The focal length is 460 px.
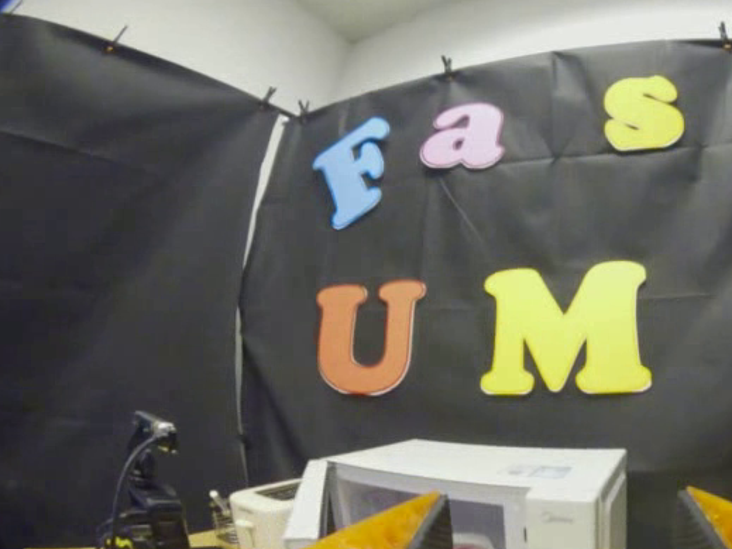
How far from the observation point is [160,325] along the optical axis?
1.14 metres

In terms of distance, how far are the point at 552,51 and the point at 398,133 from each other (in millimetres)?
495

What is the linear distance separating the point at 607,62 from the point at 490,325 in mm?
810

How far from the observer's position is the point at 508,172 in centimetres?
98.7

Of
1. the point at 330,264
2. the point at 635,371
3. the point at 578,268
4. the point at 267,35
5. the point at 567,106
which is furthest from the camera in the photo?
the point at 267,35

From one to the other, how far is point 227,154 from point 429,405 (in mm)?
1049

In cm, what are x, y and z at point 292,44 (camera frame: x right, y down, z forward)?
(-52.5, -135.7, 212.0)

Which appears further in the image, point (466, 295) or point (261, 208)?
point (261, 208)

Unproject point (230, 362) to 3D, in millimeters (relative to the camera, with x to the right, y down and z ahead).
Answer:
(-407, 262, 1249)

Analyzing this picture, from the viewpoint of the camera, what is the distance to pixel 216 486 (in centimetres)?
110.1

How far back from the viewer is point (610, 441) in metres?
0.68

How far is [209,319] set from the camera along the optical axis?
4.069ft

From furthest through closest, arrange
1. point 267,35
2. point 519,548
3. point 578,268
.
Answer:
point 267,35 → point 578,268 → point 519,548

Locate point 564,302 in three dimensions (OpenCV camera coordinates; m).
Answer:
(0.391, 0.061, 0.825)

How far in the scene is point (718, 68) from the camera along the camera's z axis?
2.451ft

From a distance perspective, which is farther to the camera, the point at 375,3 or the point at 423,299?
the point at 375,3

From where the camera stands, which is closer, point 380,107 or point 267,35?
point 380,107

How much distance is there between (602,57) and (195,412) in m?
1.50

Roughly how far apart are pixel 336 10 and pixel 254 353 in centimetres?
215.3

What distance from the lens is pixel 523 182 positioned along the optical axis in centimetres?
95.9

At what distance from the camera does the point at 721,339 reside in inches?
23.55

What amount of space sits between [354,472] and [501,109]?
98.4 cm

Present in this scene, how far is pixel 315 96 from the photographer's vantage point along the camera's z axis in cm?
220.4
